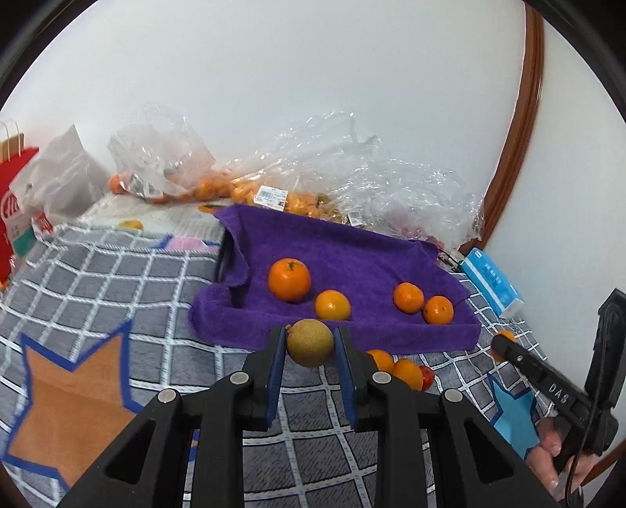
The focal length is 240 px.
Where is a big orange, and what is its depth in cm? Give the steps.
Pixel: (289, 279)
Edges: (267, 278), (311, 282)
Apparent size = √((311 − 267)² + (282 − 278)²) = 44 px
Real size ≈ 4.3 cm
Depth = focal length × real size / apparent size = 240 × 4.3 / 44 = 23.5 cm
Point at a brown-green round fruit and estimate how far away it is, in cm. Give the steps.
Pixel: (310, 342)
Edges: (309, 318), (311, 367)
Apparent size = √((311 − 309)² + (367 − 318)²) = 49 px
Real size ≈ 2.4 cm
Depth = focal length × real size / apparent size = 240 × 2.4 / 49 = 11.8 cm
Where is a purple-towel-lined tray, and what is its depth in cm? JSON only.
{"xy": [352, 250], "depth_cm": 38.0}
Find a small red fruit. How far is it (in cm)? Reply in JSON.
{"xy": [427, 377], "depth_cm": 19.0}
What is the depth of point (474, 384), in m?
0.21
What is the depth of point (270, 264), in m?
0.28
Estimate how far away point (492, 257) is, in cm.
59.7
